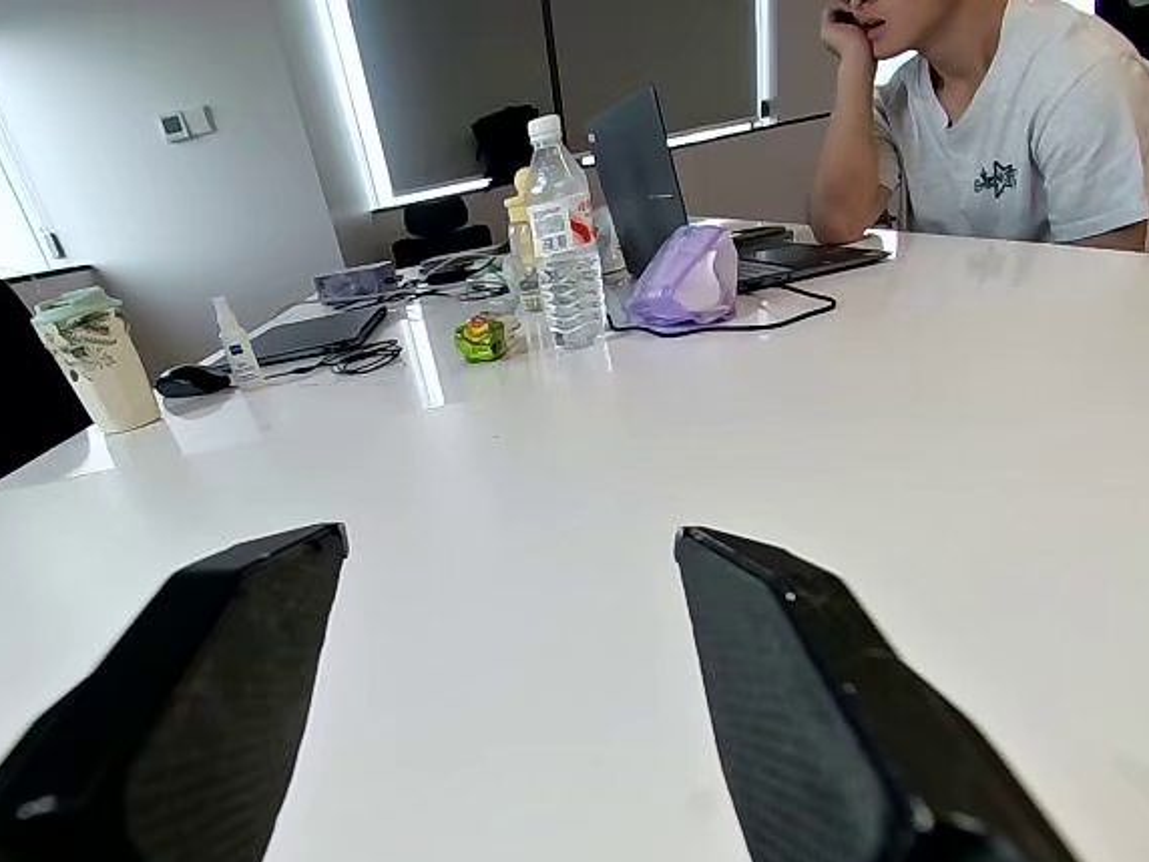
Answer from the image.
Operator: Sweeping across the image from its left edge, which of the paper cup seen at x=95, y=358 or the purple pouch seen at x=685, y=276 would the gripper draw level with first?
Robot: The paper cup.
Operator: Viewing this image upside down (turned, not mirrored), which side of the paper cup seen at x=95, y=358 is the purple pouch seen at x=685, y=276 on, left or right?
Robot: Left.
